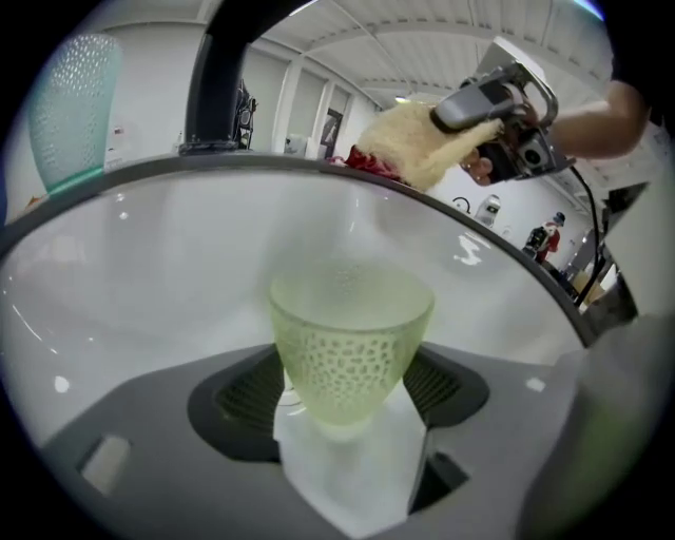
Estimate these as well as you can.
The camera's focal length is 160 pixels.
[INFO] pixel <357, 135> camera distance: 3.60 metres
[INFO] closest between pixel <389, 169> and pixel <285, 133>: Pixel <389, 169>
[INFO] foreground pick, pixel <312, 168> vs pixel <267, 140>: Pixel <312, 168>
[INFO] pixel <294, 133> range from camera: 2.78 metres
